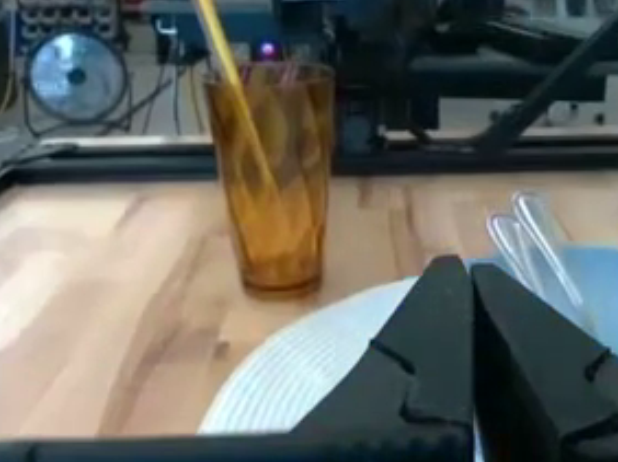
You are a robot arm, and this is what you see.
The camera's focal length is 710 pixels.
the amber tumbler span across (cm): 6.4
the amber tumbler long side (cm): 14.4
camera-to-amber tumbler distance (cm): 41.9
